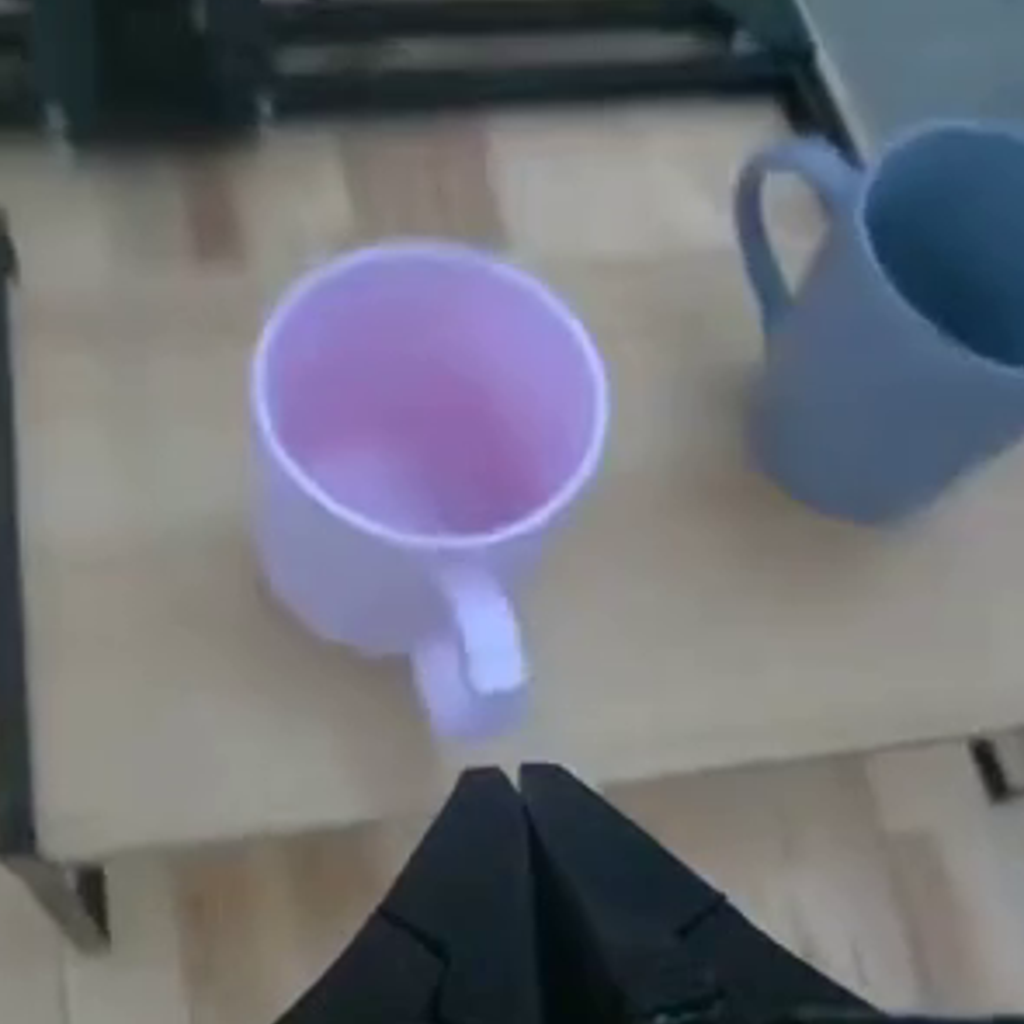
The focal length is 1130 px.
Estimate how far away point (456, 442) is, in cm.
34.1
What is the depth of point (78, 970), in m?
0.431
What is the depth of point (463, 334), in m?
0.308
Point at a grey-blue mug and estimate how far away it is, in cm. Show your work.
Position in the image: (973, 310)
Edge pixels: (942, 122), (966, 469)
Size in pixels = sqrt((966 - 942)^2 + (469 - 122)^2) = 348 px
Actual size ≈ 10.1 cm
Depth = focal length * actual size / size in pixels = 1130 * 10.1 / 348 = 32.8 cm
